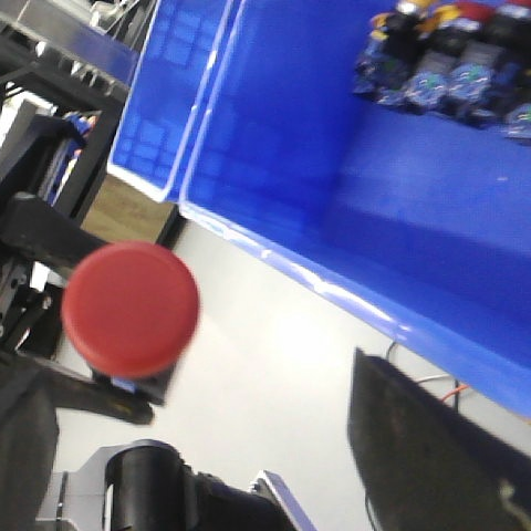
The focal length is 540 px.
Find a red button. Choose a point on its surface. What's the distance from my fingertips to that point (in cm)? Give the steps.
Where the fingertips would meet: pixel (201, 401), depth: about 11.7 cm
Red button: pixel (132, 299), depth: about 14.9 cm
Ahead = object depth - fingertip depth = 14.9 - 11.7 = 3.2 cm
Right of the fingertips: about -1.9 cm
Down from the fingertips: about -1.9 cm
Total distance = sqrt(ahead^2 + right^2 + down^2) = sqrt(3.2^2 + (-1.9)^2 + (-1.9)^2) = 4.2 cm
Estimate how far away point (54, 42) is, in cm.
91.6
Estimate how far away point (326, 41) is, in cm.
54.2
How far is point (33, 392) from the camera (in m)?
0.102
